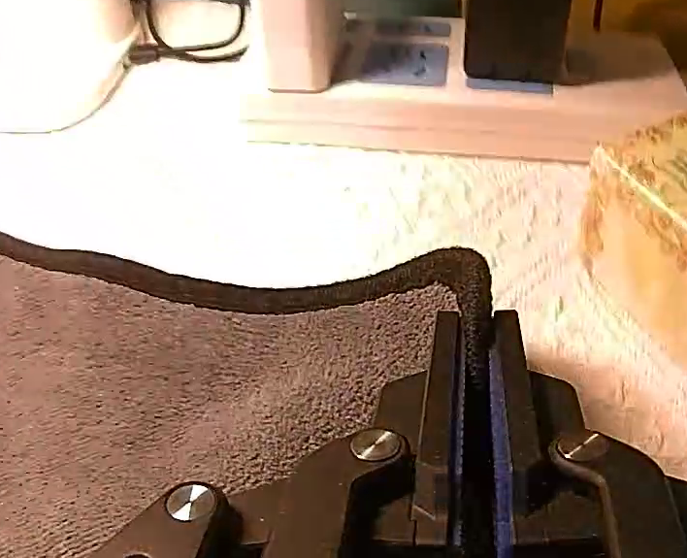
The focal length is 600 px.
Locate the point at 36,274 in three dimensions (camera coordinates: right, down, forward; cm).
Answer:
(-10.8, 0.3, 19.1)

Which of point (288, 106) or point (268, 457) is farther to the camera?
point (288, 106)

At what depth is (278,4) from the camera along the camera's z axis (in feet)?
0.64

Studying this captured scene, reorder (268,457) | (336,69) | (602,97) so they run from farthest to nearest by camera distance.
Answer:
(336,69) > (602,97) > (268,457)

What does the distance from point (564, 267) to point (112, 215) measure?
16.4 cm

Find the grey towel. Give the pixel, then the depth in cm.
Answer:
(25,390), 16.1 cm

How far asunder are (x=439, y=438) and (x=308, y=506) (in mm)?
23

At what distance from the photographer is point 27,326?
0.579ft

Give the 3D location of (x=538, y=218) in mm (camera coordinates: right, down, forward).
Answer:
(67, -20, 199)

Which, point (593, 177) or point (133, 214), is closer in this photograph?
point (593, 177)

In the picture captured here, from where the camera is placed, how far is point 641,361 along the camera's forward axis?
0.16 m

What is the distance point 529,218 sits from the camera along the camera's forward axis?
0.20 meters

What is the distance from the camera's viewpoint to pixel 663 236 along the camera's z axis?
138 millimetres

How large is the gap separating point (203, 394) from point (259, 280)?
47mm

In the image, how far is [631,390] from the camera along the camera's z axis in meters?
0.15

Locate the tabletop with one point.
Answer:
(287, 206)

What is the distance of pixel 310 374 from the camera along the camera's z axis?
0.519 feet

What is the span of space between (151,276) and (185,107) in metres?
0.10

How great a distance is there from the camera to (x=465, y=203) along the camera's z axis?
20.6cm
